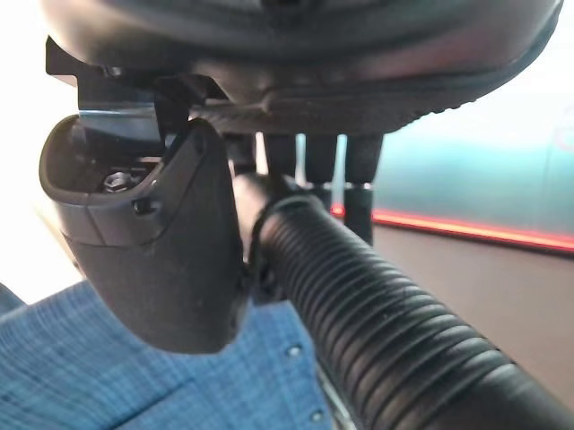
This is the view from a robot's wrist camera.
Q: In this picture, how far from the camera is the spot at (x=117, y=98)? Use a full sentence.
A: The depth of the spot at (x=117, y=98) is 2 inches.
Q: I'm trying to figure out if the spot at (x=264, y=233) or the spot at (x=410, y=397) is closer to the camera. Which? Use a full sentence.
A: From the camera's viewpoint, the closer of the spot at (x=264, y=233) and the spot at (x=410, y=397) is the spot at (x=410, y=397).
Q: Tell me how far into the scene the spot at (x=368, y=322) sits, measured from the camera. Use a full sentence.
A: Looking through the camera, the spot at (x=368, y=322) is about 3 inches away.
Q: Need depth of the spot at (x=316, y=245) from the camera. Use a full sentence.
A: The spot at (x=316, y=245) has a depth from the camera of 3 inches.
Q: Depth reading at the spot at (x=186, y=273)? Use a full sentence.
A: Relative to the camera, the spot at (x=186, y=273) sits at a depth of 3 inches.
